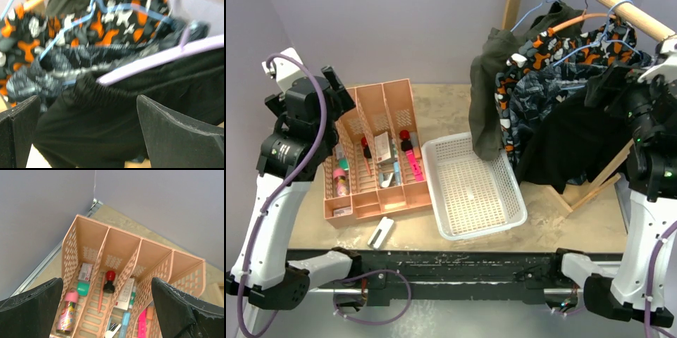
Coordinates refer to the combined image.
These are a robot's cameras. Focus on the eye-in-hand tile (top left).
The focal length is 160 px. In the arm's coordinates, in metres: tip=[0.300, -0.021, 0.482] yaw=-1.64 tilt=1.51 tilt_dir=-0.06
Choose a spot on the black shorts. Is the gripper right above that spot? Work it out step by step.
Black shorts: pixel (107, 119)
Spot straight below the gripper: (88, 97)
Offset right in the image ≈ 0.015 m
Offset up in the image ≈ -0.004 m
Image right, in the arm's axes = (cos(yaw), sin(yaw)) = (cos(-1.64), sin(-1.64)) = (-0.069, -0.998)
Image up, in the arm's axes = (-sin(yaw), cos(yaw)) = (0.998, -0.069)
Move = offset right × image right + offset up × image up = 0.015 × (-0.069, -0.998) + (-0.004) × (0.998, -0.069) = (-0.005, -0.015) m
New position = tip + move = (0.300, -0.021) + (-0.005, -0.015) = (0.295, -0.036) m
Distance to move = √((-0.005)² + (-0.015)²) = 0.016 m
Lined up (within 0.02 m)? 0.016 < 0.02, so yes
